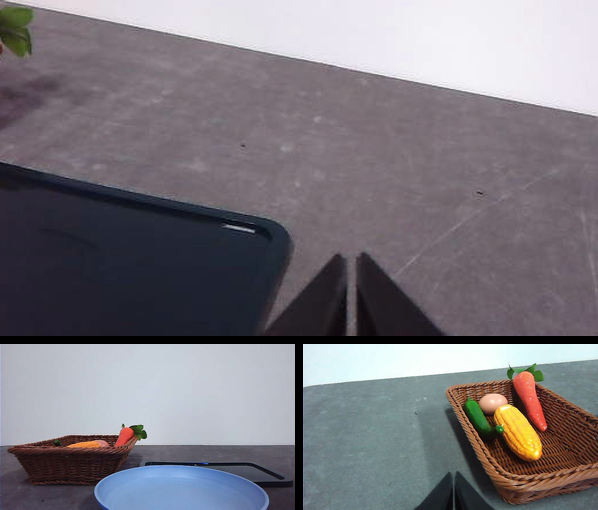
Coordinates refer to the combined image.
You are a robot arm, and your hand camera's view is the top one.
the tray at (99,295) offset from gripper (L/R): 142 mm to the left.
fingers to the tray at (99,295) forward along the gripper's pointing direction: 140 mm.
